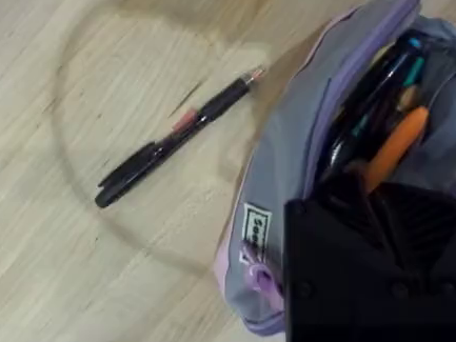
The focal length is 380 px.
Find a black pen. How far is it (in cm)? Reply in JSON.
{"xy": [149, 158], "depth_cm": 25.4}
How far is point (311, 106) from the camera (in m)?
0.182
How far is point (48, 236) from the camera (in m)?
0.263
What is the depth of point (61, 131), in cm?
25.1
